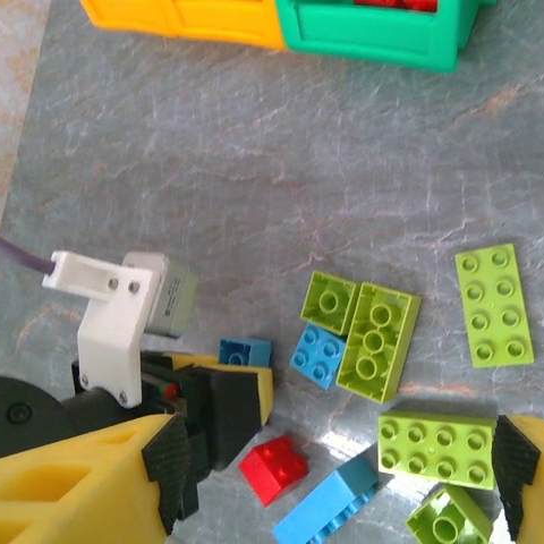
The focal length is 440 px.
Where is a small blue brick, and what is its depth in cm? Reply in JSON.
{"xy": [347, 490], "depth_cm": 24.7}
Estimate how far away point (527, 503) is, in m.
0.078
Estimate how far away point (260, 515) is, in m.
0.311
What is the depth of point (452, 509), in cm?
23.3
